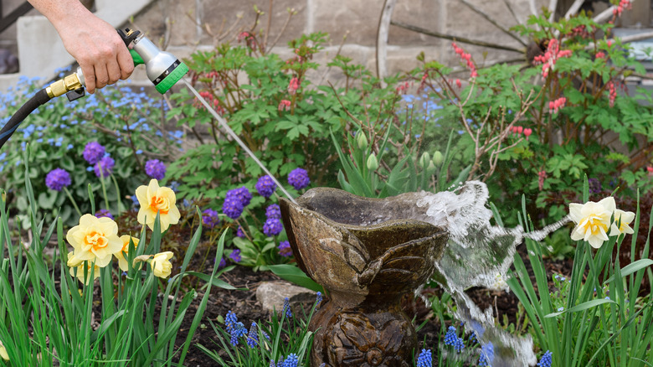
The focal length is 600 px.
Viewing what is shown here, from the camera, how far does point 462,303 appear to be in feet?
6.31

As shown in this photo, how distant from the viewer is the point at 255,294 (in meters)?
2.35

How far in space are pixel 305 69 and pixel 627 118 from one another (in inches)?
57.8

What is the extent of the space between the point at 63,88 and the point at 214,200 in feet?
5.06

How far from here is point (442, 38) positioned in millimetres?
4035

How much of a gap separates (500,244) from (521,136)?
1246mm

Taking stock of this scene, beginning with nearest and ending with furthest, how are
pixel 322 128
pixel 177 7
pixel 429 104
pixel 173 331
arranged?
pixel 173 331 → pixel 322 128 → pixel 429 104 → pixel 177 7

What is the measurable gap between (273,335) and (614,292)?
0.92m

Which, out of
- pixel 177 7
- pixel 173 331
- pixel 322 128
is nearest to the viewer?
pixel 173 331

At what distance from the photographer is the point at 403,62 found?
3998mm

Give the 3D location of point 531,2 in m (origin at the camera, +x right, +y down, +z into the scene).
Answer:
(1.33, -1.18, 3.91)

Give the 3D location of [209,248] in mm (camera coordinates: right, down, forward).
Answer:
(-465, 258, 2391)

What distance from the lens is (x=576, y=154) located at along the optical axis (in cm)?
283

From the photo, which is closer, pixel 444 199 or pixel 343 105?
pixel 444 199

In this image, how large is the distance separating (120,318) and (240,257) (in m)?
1.13

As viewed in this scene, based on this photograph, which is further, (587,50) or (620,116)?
(587,50)

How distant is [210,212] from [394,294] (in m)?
1.25

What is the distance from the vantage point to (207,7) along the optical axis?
392cm

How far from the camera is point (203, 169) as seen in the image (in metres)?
3.02

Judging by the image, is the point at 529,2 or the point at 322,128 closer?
the point at 322,128

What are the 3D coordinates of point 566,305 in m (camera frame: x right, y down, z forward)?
(0.62, 0.32, 1.56)

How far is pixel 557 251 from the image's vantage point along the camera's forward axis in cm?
278

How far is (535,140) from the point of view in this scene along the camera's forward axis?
2705mm
